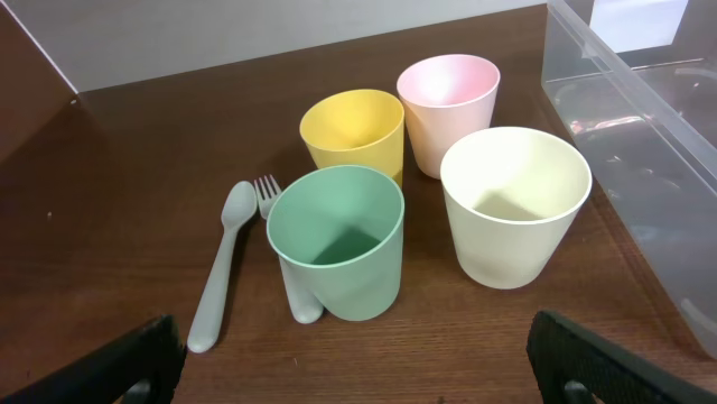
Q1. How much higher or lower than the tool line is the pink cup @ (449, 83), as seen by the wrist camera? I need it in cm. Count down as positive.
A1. -2.7

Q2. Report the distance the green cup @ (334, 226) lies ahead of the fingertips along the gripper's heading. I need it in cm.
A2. 15.2

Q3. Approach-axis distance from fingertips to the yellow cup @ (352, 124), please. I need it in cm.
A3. 22.8

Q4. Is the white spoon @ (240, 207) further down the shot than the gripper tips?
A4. no

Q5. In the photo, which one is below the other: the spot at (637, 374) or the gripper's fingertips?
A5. the spot at (637, 374)

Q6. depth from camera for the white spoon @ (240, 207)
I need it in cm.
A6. 33.1

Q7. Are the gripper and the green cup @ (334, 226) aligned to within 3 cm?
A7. no

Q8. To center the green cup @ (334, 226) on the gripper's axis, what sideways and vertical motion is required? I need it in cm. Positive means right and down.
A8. (-1.7, 5.5)

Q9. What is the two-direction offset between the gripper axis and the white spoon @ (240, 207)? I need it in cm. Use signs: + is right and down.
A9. (-10.9, 7.7)

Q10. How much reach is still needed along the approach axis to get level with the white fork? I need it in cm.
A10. 12.3

